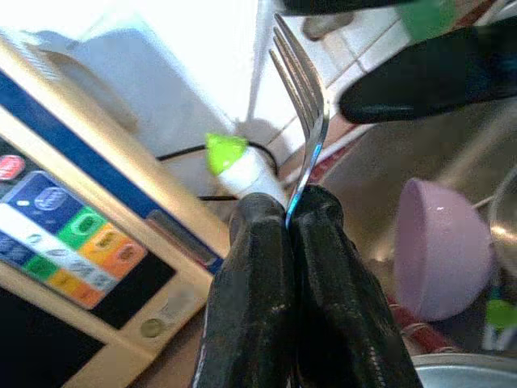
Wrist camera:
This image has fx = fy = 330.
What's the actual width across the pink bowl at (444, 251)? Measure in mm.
102 mm.
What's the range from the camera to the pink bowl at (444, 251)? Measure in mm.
265 mm.
